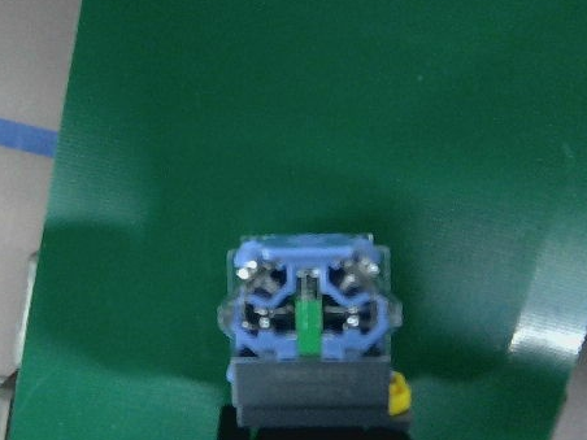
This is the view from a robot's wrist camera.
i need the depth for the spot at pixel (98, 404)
Depth: 16.3 centimetres.
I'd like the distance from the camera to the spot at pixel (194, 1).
14.6 centimetres or so.
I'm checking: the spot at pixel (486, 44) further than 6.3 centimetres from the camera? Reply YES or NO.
YES
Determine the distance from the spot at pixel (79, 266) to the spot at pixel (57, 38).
Somewhere around 10.5 centimetres.
